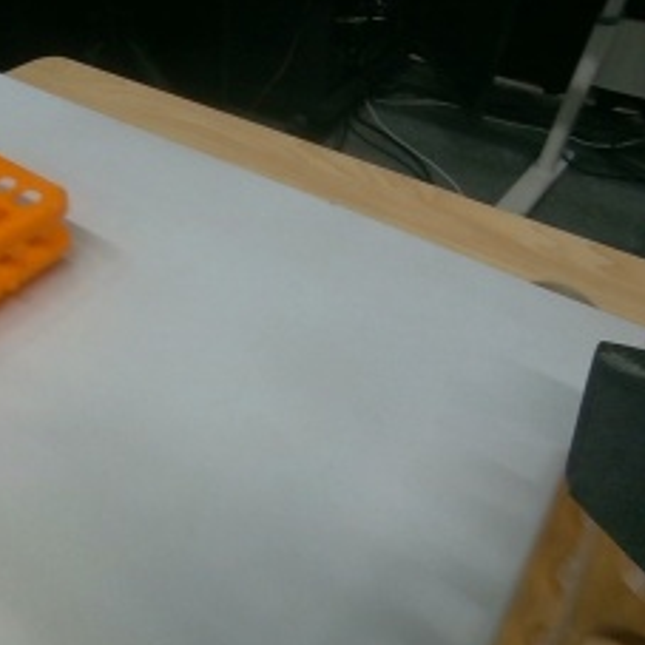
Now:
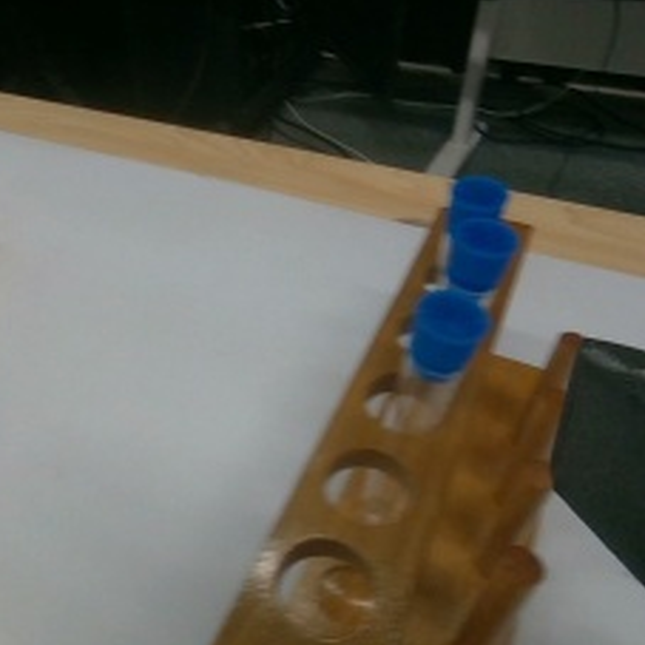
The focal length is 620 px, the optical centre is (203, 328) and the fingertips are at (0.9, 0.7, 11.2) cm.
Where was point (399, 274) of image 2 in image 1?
[567, 357]
